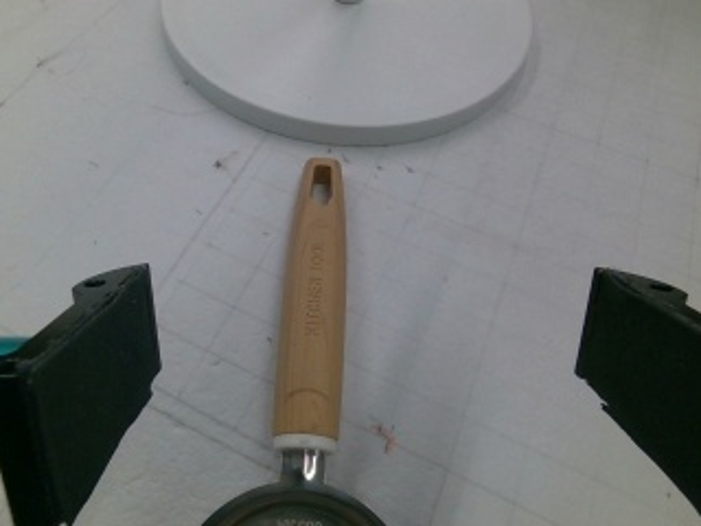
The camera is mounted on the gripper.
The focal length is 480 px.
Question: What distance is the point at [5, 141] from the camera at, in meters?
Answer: 0.211 meters

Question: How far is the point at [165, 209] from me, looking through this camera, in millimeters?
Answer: 202 millimeters

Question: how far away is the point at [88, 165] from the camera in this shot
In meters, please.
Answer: 0.209 meters

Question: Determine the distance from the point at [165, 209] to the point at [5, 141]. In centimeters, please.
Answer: 8.8 centimeters

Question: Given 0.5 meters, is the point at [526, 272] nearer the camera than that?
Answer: yes

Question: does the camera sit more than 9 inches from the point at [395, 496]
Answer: no

